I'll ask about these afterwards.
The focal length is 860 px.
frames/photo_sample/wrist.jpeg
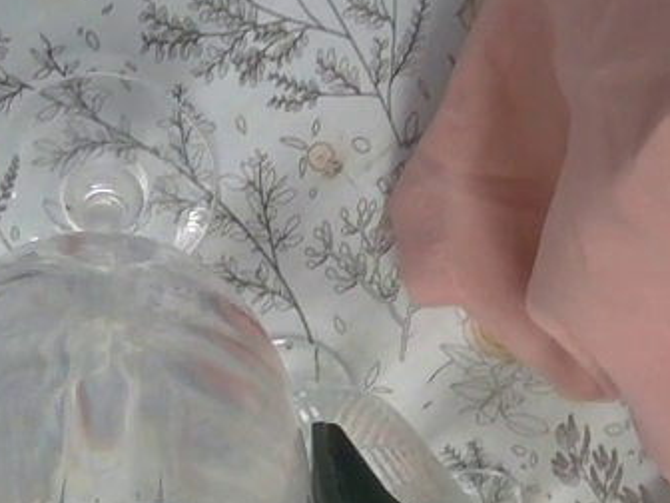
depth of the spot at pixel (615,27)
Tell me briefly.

The depth is 186 millimetres.

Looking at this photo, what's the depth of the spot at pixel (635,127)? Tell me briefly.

Depth: 177 millimetres.

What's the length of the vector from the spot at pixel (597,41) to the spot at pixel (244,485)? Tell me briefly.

Straight line: 129 millimetres.

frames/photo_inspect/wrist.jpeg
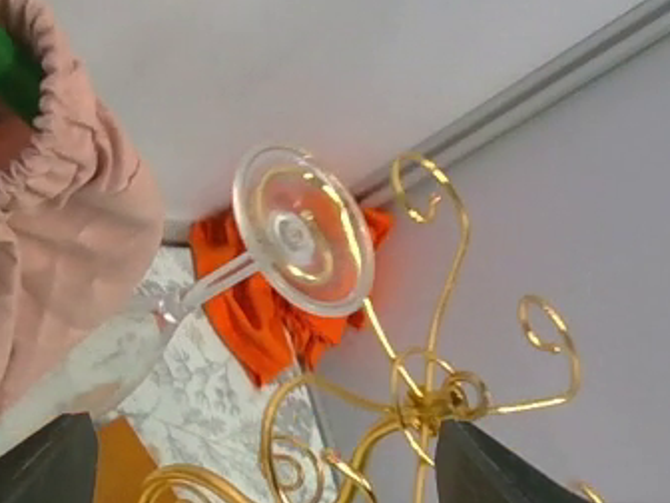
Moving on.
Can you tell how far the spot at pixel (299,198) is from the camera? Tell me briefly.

Somewhere near 321 millimetres.

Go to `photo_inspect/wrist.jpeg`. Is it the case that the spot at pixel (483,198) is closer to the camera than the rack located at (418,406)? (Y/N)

N

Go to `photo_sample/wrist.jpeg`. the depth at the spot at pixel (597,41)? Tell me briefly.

Looks like 189 millimetres.

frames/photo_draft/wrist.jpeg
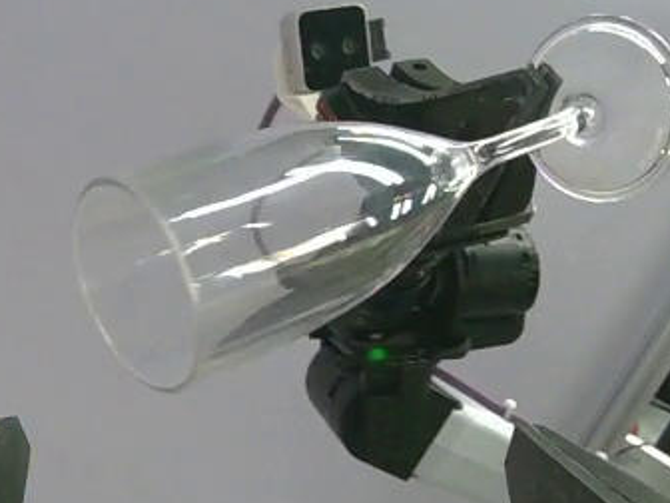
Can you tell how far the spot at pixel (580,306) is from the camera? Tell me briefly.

About 907 millimetres.

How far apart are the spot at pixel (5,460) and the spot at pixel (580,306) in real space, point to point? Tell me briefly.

Approximately 833 millimetres.

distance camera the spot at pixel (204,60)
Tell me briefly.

The camera is 783 millimetres from the spot at pixel (204,60).

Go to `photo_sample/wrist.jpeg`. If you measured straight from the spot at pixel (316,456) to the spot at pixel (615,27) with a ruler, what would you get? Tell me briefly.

I'd say 116 millimetres.

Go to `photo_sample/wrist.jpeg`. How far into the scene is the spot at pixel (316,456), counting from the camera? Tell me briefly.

That's 122 millimetres.

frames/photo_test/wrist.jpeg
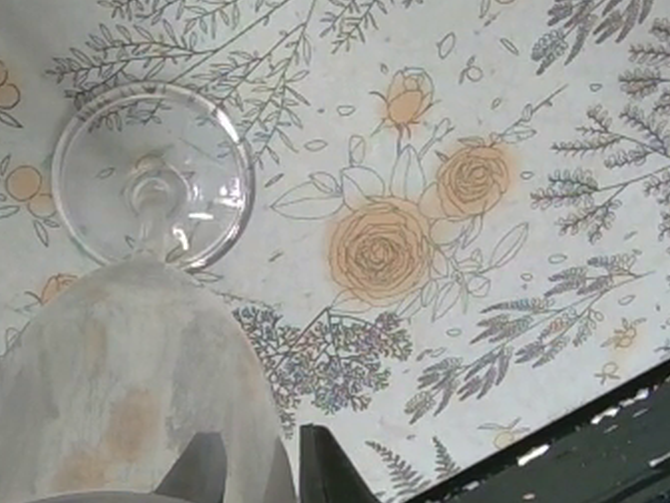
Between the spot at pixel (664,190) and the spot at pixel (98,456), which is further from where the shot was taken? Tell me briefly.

The spot at pixel (664,190) lies farther out.

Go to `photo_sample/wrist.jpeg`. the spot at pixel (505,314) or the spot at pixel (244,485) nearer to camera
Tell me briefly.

That would be the spot at pixel (244,485).

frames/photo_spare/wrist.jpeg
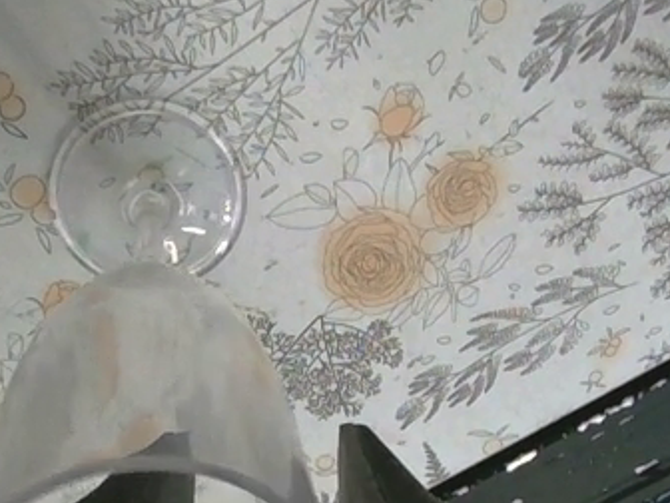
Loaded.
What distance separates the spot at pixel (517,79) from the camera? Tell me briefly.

Roughly 315 millimetres from the viewpoint.

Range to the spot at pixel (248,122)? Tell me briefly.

302 millimetres, roughly.

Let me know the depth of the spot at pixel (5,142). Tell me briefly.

Roughly 289 millimetres.

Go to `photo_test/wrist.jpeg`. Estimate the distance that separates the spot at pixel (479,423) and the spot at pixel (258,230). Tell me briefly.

About 127 millimetres, straight-line.

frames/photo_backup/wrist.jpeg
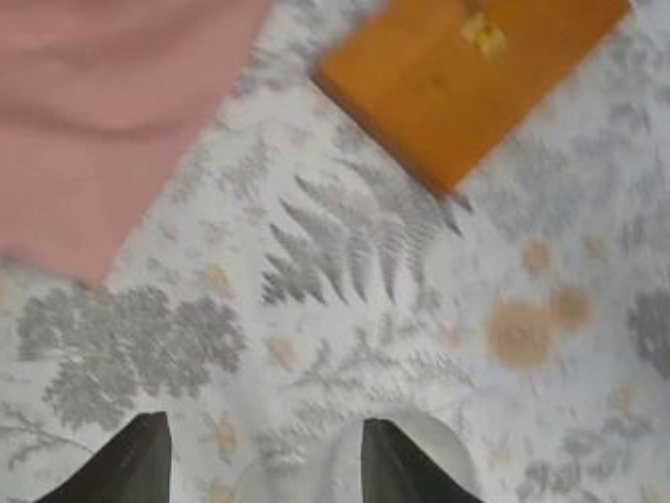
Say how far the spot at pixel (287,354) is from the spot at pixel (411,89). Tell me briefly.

Best guess: 194 millimetres.

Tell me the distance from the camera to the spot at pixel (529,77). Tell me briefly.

Looks like 598 millimetres.

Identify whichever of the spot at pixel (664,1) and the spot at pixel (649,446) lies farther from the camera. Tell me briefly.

Probably the spot at pixel (664,1).

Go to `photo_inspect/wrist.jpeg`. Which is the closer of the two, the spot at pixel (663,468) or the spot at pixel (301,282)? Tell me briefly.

Closer: the spot at pixel (301,282)

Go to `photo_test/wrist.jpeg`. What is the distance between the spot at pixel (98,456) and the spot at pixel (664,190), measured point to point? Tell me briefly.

Estimated: 275 millimetres.

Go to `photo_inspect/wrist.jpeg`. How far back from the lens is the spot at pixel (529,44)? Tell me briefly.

That's 730 millimetres.

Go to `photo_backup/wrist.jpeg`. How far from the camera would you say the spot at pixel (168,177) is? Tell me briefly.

About 512 millimetres from the camera.

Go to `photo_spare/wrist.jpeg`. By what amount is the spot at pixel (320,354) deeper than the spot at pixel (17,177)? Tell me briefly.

It's 44 millimetres deeper.

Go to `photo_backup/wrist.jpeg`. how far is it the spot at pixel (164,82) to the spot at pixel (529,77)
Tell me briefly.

approx 246 millimetres

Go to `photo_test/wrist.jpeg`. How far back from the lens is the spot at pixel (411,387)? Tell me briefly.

342 millimetres or so.

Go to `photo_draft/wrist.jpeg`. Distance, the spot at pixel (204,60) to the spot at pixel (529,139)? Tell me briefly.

Straight line: 491 millimetres.

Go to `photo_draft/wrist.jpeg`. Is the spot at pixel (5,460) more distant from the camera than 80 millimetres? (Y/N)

Y

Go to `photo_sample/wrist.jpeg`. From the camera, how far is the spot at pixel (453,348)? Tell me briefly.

The depth is 314 millimetres.

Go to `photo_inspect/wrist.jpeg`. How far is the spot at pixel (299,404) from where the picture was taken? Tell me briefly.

The depth is 810 millimetres.

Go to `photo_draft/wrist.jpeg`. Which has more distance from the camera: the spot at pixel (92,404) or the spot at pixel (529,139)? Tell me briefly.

That would be the spot at pixel (92,404).

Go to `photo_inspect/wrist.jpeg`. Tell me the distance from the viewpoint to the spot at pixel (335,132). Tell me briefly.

It's 758 millimetres away.

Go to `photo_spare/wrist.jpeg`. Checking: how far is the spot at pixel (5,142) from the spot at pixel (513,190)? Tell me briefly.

roughly 184 millimetres

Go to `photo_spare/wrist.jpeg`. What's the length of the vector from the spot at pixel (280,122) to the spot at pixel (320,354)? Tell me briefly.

It's about 93 millimetres.

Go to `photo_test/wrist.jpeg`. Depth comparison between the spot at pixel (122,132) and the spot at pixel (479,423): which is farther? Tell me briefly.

The more distant is the spot at pixel (479,423).

